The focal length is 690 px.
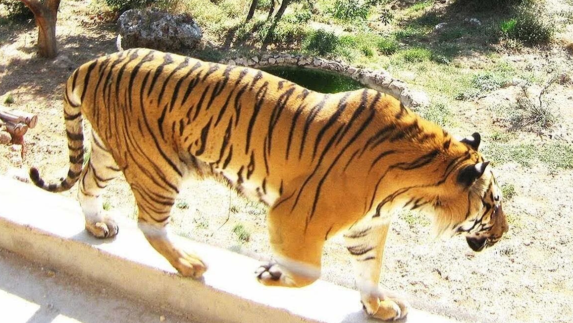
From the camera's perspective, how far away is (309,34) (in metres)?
9.99

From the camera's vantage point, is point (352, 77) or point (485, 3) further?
point (485, 3)

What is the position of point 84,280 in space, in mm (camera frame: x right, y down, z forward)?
(-1151, 674, 3953)

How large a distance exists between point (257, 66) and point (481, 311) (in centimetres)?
498

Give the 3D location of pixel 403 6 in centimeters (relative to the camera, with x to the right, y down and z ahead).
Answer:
(199, -263, 1171)

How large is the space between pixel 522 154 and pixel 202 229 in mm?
3560

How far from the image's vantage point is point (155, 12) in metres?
9.41

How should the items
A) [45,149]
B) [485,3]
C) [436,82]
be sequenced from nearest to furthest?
[45,149]
[436,82]
[485,3]

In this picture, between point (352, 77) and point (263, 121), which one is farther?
point (352, 77)

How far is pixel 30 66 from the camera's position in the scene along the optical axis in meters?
8.86

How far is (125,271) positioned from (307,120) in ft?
4.40

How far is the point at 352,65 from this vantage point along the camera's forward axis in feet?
30.0

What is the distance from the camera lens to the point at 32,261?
406cm

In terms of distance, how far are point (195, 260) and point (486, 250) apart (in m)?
3.14

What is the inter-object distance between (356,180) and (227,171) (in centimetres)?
72

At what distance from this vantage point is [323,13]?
36.2 feet

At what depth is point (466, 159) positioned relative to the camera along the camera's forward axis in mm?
3262

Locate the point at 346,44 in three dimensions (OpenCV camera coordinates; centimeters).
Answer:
(85, -164, 975)

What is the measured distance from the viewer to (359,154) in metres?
3.26

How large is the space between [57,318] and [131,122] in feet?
3.77

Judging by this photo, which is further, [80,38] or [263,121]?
[80,38]

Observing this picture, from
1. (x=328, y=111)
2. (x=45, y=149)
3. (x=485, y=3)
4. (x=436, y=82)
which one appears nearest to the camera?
(x=328, y=111)

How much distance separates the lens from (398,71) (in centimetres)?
916
